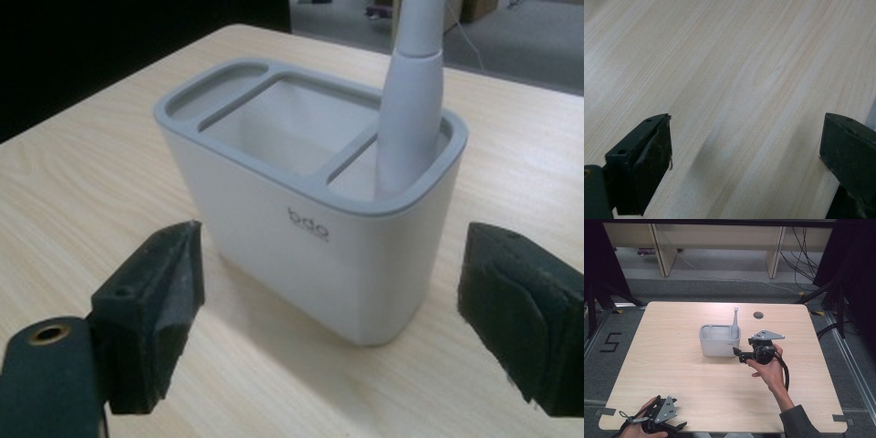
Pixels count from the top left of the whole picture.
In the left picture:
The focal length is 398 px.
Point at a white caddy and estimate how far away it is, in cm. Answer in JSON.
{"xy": [311, 208], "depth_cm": 15.2}
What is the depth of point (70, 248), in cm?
30.3
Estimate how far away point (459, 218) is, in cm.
27.9
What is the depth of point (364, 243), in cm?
14.9
